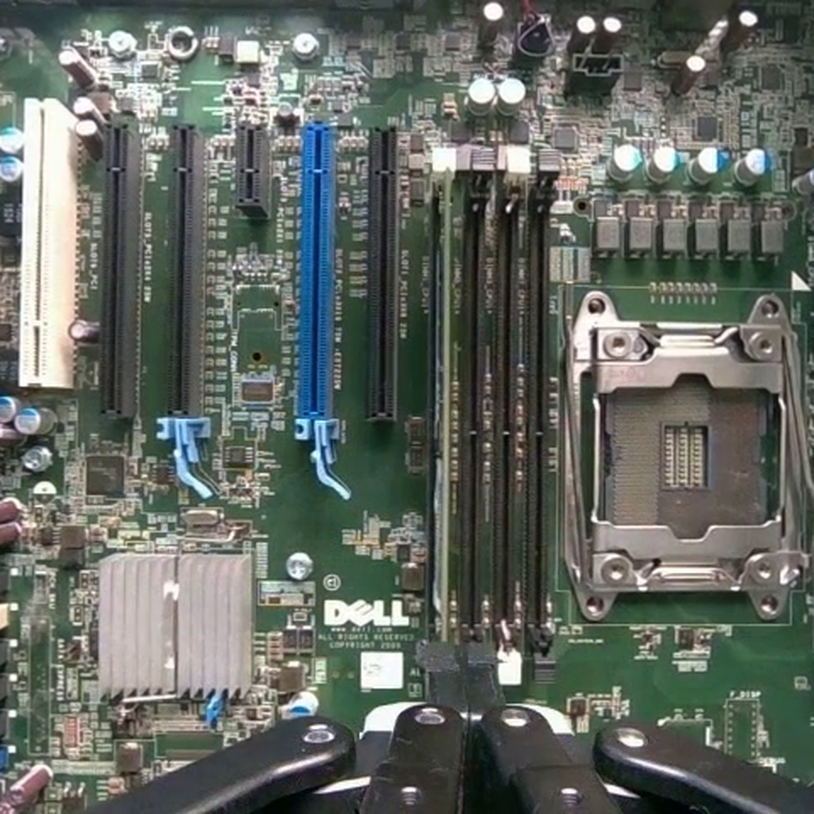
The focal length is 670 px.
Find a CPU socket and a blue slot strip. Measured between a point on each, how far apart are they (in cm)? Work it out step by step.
CPU socket: at (680, 450), depth ≈ 21.3 cm
Blue slot strip: at (316, 272), depth ≈ 20.5 cm
Difference in the image plane ≈ 12.8 cm
Depth difference = 21.3 - 20.5 = 0.8 cm
Total distance = sqrt(difference in the image plane^2 + depth difference^2) = sqrt(12.8^2 + 0.8^2) = 12.8 cm
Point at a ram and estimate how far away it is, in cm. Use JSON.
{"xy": [445, 407], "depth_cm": 20.5}
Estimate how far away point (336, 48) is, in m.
0.21
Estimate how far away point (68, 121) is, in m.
0.20
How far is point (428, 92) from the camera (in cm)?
21.5
